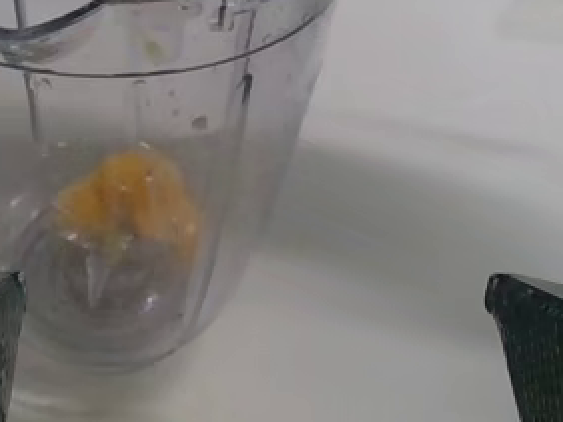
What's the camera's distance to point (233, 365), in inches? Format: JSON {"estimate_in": 11.9}
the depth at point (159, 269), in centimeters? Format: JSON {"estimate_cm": 22.7}
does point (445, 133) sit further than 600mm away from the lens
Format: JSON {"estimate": false}
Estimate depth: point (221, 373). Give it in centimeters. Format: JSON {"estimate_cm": 29.8}
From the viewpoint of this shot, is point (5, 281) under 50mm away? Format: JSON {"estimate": false}
